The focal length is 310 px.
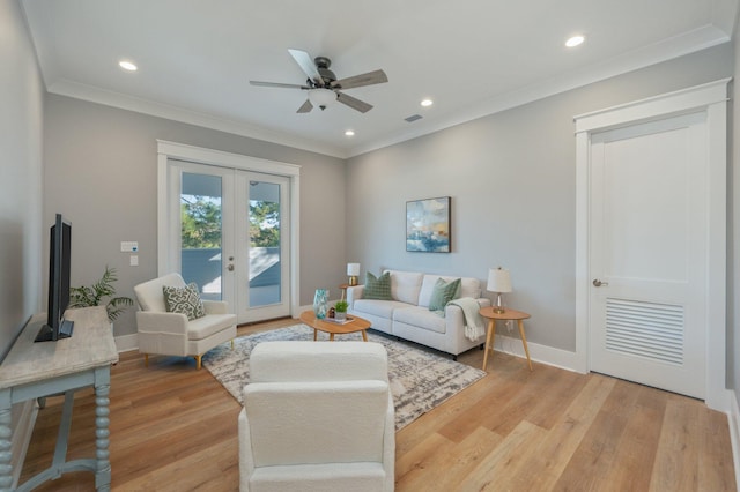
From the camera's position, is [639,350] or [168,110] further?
[168,110]

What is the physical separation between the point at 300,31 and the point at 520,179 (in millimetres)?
2674

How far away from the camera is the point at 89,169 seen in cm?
347

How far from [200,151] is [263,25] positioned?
7.58ft

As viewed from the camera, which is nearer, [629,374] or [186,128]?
[629,374]

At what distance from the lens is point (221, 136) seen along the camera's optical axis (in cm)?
440

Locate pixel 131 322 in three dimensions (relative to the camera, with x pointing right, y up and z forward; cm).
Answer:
(-284, -91, 373)

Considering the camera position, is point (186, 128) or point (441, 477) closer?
point (441, 477)

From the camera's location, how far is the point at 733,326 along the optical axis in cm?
232

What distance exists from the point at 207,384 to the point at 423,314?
2.31 metres

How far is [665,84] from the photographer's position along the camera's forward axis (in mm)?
2660

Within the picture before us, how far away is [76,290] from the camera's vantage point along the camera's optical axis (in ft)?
10.6

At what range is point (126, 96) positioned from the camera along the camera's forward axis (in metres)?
3.62

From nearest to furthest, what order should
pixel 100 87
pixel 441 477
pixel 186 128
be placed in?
pixel 441 477, pixel 100 87, pixel 186 128

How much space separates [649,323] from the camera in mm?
2820

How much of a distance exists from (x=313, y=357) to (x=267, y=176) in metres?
4.19

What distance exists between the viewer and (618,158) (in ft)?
9.72

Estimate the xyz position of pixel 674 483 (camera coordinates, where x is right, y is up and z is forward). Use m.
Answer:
(1.66, -1.30, 1.71)

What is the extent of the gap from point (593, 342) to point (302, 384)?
10.1ft

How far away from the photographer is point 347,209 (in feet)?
19.4

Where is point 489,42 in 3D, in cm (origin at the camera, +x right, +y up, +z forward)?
(100, 171, 263)

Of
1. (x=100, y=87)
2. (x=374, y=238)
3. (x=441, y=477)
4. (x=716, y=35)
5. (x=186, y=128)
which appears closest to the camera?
(x=441, y=477)

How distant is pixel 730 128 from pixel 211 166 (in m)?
5.38
